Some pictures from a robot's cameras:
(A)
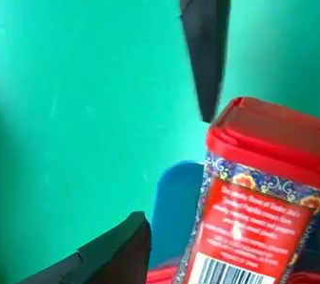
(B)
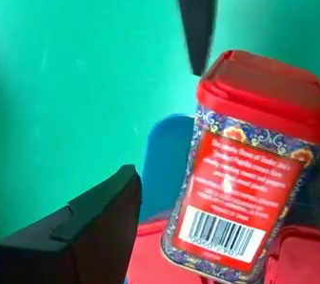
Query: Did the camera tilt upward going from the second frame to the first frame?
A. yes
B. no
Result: A
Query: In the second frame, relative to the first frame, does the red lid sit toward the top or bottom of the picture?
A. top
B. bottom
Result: A
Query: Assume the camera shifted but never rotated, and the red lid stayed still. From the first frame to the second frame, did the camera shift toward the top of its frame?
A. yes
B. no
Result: B
